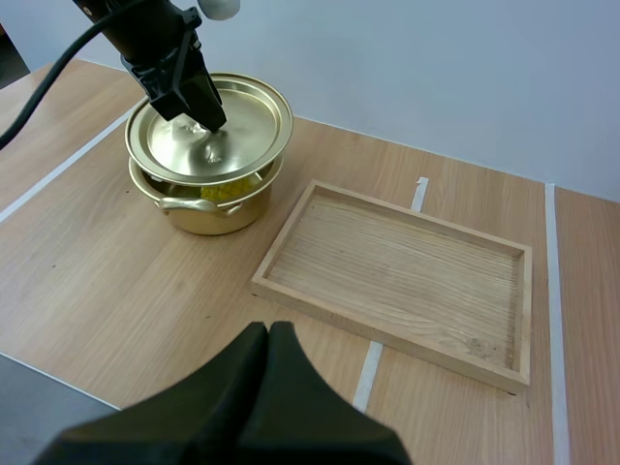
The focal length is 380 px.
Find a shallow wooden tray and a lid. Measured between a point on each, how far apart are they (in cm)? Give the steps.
Shallow wooden tray: at (436, 290), depth ≈ 38.5 cm
Lid: at (179, 152), depth ≈ 36.5 cm
Difference in the image plane ≈ 29.1 cm
Depth difference = 38.5 - 36.5 = 2.0 cm
Total distance = √(difference in the image plane² + depth difference²) = √(29.1² + 2.0²) = 29.2 cm
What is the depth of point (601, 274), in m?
0.418
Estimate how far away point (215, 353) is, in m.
0.341
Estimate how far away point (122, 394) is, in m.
0.315
